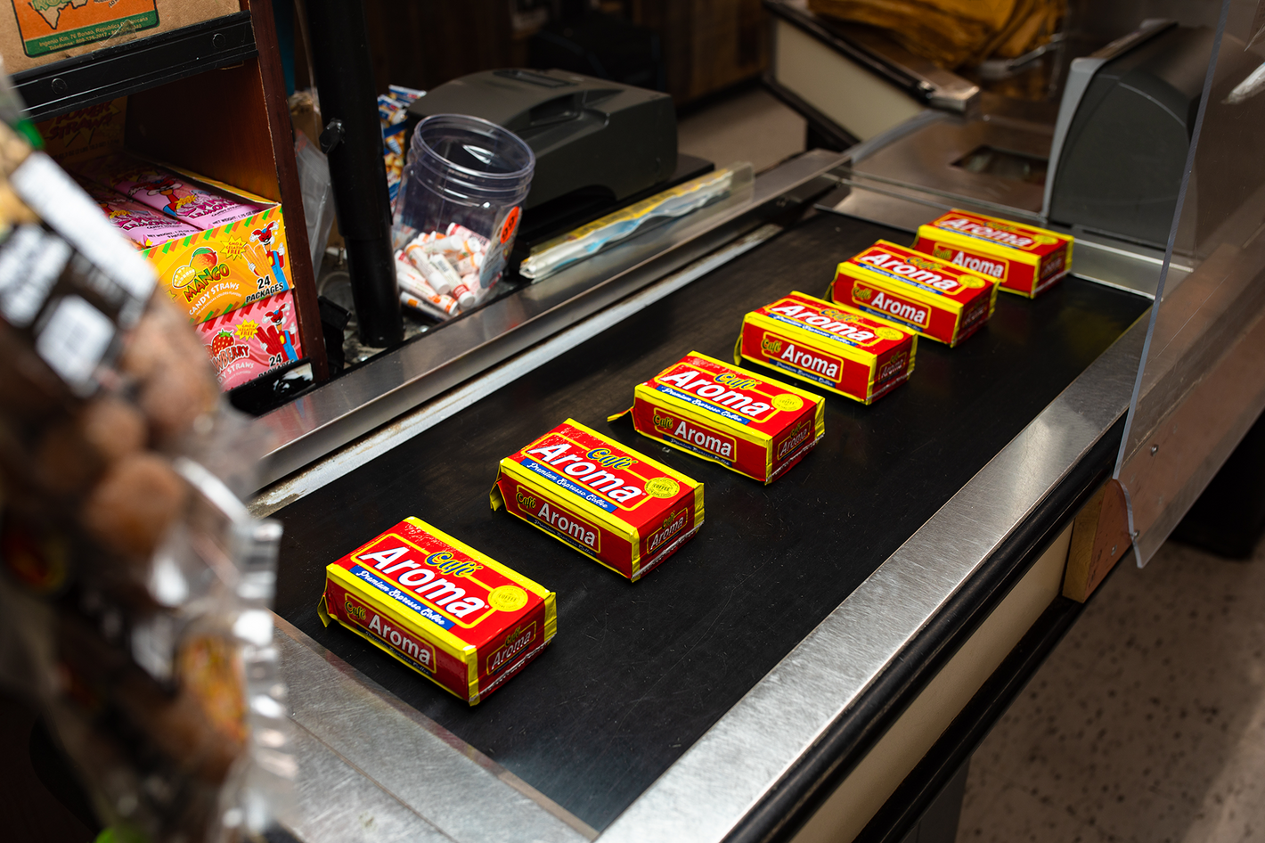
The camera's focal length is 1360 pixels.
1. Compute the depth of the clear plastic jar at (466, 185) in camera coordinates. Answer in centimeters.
118.8 cm.
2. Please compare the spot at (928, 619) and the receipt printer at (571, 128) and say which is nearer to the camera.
The spot at (928, 619).
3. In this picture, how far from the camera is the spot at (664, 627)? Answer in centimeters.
88.3 cm.
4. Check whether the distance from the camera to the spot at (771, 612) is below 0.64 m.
No.
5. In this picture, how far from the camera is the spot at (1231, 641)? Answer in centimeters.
158.1 cm.
